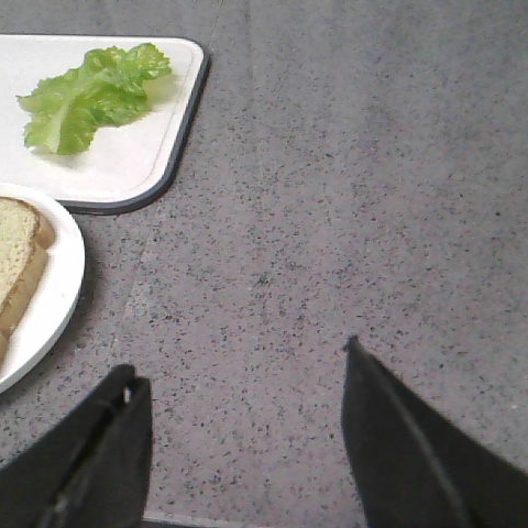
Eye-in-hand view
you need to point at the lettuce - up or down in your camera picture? Up.
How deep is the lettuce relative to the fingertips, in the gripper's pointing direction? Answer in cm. Around 37.3 centimeters.
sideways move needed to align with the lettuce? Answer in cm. 11.8 centimeters left.
